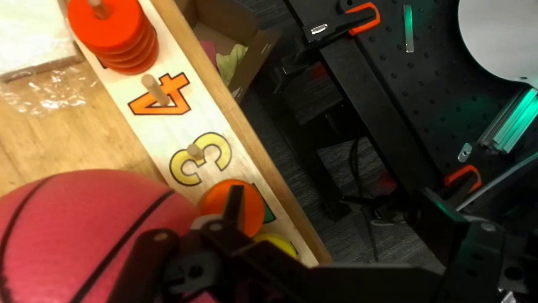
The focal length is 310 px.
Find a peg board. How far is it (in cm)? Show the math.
Pixel: (180, 124)
Opposite edges: (162, 174), (231, 129)
Size in pixels = √((231 - 162)² + (174 - 129)²) = 82 px
Actual size ≈ 5.3 cm
Depth = focal length × actual size / size in pixels = 310 × 5.3 / 82 = 20.0 cm
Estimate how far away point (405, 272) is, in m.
0.095
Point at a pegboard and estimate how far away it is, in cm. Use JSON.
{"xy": [449, 96], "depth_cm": 37.8}
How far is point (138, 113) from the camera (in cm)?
19.7
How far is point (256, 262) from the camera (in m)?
0.088
